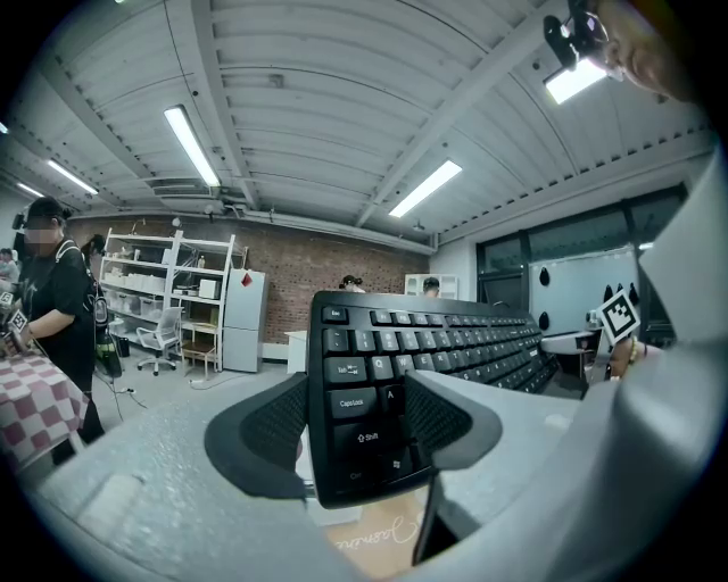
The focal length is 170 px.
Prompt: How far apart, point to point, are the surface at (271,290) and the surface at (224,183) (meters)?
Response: 1.99 meters

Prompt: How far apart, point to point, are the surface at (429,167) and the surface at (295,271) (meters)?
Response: 2.66 meters

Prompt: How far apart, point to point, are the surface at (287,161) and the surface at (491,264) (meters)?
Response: 3.81 meters

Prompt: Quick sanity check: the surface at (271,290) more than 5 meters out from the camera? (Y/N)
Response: N

